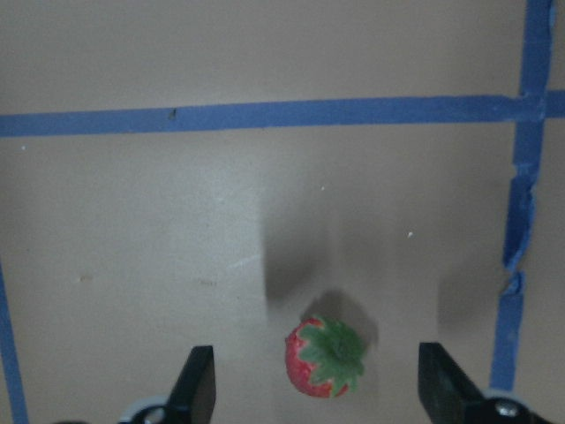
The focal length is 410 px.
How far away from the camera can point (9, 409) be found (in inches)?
8.56

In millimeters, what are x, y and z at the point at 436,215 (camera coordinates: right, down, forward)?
(60, 1, 162)

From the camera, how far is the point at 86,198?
0.184 meters

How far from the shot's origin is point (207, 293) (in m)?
0.185

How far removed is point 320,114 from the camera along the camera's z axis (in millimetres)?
160

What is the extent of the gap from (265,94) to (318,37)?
0.029 m

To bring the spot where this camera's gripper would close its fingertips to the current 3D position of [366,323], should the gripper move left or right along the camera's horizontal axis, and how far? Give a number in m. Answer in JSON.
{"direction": "right", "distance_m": 0.023}

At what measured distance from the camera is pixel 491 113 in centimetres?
15.1

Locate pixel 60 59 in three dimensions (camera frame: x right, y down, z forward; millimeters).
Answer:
(-94, -65, 172)

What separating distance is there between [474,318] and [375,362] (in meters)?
0.045

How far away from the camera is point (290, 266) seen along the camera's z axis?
0.576 ft

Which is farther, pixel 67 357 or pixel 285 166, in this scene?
pixel 67 357

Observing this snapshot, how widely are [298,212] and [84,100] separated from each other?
103 millimetres

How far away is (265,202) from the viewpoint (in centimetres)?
17.2

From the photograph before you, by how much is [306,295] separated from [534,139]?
0.107 meters

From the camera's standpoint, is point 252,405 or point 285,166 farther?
point 252,405

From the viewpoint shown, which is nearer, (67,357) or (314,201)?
(314,201)

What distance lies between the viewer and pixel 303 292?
17.7cm

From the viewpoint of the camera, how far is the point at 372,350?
178mm

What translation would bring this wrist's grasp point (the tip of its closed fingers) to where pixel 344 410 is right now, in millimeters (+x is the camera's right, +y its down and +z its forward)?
(16, 32, 26)

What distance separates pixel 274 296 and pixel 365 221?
0.052m

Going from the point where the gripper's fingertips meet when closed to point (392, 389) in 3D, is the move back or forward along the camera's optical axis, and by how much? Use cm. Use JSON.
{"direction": "forward", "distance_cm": 2.0}

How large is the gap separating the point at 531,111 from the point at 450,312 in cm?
8.3

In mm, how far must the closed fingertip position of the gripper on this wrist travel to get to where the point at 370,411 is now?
47

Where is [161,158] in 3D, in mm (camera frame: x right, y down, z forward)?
(-52, -24, 175)
